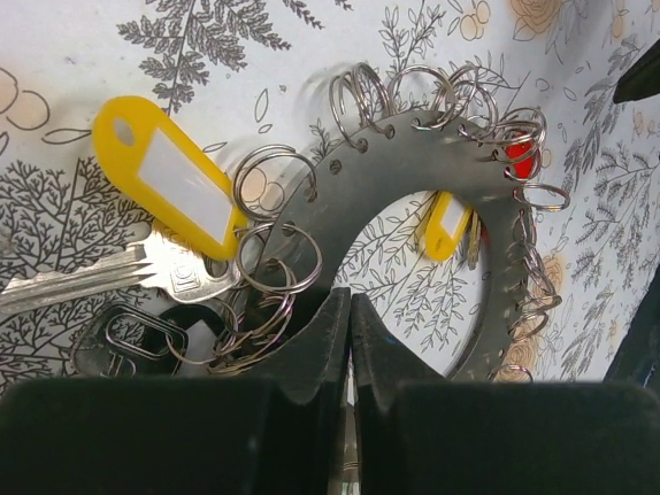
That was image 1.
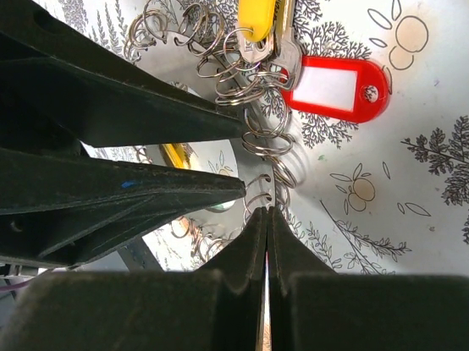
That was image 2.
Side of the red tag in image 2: right.
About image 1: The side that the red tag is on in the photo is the right.
